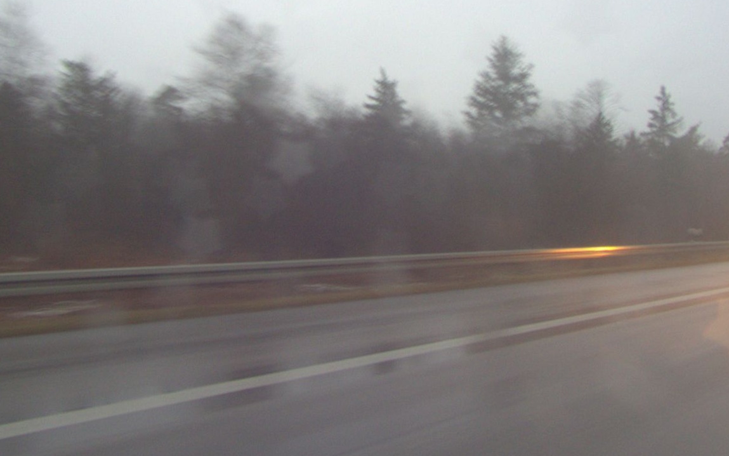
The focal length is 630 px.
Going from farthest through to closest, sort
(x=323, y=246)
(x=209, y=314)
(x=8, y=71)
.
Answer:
(x=8, y=71) > (x=323, y=246) > (x=209, y=314)

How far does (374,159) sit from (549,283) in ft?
72.0

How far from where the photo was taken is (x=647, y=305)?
11.7 metres

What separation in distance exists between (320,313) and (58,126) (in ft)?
166

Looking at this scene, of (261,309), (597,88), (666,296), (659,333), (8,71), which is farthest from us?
(597,88)

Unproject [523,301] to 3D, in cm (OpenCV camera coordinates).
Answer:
(288, 129, 1188)

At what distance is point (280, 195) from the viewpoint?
134 ft

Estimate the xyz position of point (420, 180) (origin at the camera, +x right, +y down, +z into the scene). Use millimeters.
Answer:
(5101, -4270, 59030)

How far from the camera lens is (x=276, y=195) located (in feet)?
134

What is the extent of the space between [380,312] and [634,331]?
373 cm

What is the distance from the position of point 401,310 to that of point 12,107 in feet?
166

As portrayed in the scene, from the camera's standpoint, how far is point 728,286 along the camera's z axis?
50.5 feet

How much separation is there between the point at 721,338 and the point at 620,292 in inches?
210

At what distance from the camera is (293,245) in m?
31.3

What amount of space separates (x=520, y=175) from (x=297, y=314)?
35.5 m

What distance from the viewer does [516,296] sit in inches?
499

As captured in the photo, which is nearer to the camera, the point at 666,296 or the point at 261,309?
the point at 261,309

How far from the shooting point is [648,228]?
166 ft

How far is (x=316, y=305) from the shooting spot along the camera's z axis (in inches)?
445

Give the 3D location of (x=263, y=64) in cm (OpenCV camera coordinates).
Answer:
(-30, -46, 183)

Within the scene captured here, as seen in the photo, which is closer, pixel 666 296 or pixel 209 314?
pixel 209 314

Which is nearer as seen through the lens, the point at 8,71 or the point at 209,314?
the point at 209,314

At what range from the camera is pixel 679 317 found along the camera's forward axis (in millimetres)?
10150
